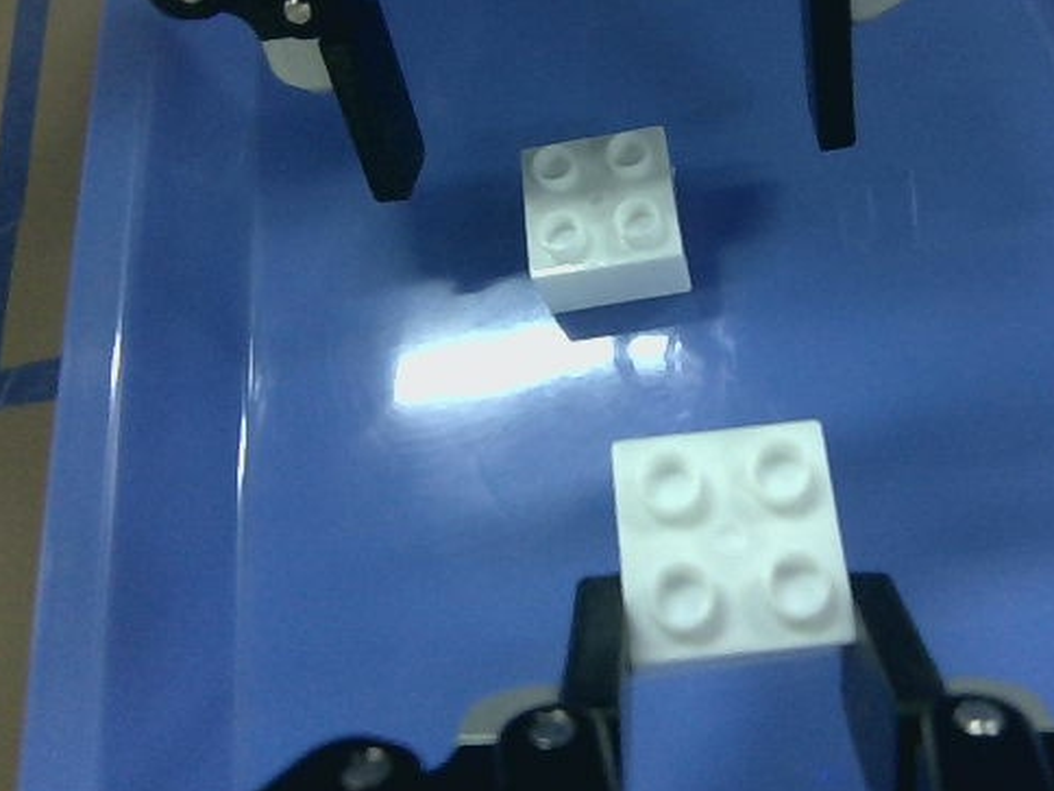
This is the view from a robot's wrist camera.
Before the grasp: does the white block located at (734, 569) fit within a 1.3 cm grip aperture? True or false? false
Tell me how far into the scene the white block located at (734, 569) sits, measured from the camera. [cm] about 13.4 cm
